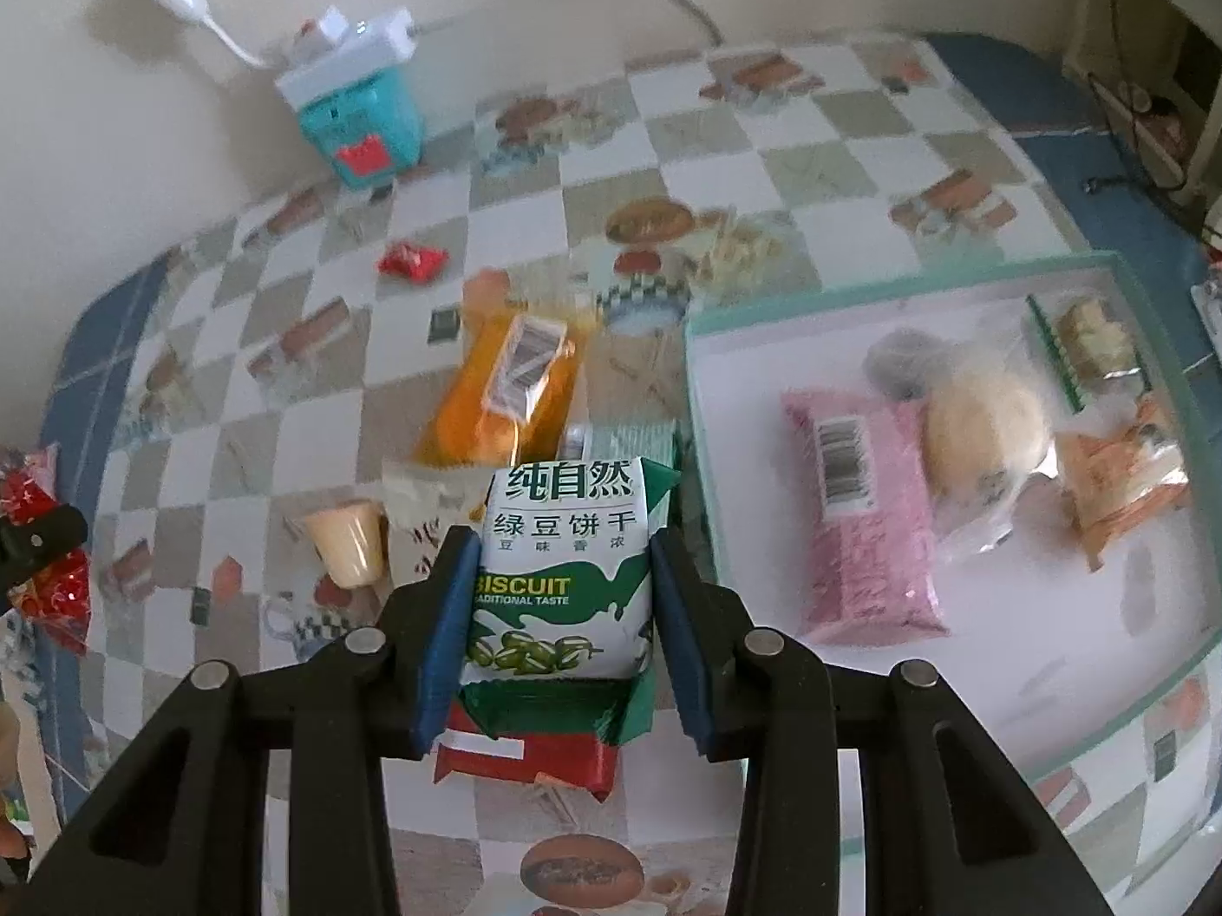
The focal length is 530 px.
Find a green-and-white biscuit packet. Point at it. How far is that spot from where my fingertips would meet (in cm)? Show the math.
Where the fingertips would meet: pixel (561, 546), depth ≈ 12.9 cm
Green-and-white biscuit packet: pixel (559, 605), depth ≈ 10.2 cm
Forward = object depth - fingertip depth = 10.2 - 12.9 = -2.7 cm
Right of the fingertips ≈ -0.1 cm
Down from the fingertips ≈ 0.5 cm
Straight-line distance = sqrt(forward^2 + right^2 + down^2) = sqrt((-2.7)^2 + (-0.1)^2 + 0.5^2) = 2.7 cm
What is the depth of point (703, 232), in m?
0.288
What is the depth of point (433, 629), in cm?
8.1
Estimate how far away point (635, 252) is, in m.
0.294
